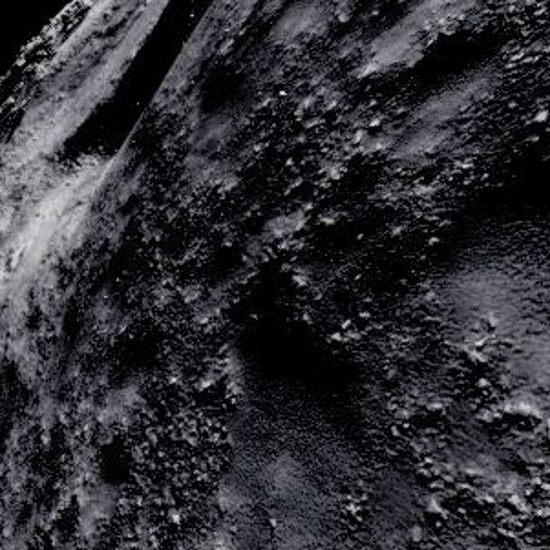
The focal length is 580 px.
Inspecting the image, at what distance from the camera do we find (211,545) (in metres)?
3.60

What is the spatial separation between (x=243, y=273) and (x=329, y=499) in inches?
75.2

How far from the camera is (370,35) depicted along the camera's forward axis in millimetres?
4237

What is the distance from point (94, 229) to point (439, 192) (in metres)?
7.79

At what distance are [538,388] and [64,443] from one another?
18.0 feet

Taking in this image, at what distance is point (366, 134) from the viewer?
3.82 metres

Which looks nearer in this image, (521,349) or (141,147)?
(521,349)

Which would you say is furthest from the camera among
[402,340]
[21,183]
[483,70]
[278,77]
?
[21,183]

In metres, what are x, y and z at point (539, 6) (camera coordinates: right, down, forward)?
(1.27, -1.33, 2.97)

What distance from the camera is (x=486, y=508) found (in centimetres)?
235

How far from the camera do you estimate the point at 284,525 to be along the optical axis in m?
3.17

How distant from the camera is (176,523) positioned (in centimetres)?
400

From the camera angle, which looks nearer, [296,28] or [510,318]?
[510,318]

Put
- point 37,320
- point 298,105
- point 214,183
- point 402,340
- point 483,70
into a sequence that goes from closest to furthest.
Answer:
point 402,340 → point 483,70 → point 298,105 → point 214,183 → point 37,320

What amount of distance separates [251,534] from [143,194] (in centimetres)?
541

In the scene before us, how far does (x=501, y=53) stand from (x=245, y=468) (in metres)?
2.65

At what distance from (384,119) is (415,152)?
1.53ft

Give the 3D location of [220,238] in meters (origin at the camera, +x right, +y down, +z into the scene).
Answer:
(-0.50, -0.34, 5.11)

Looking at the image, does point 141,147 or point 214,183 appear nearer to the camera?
point 214,183

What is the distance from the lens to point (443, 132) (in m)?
3.22

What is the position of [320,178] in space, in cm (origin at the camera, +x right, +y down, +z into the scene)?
(29, -69, 409)

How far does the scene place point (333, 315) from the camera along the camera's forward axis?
3.44 m

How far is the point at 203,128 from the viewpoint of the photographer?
22.0 feet
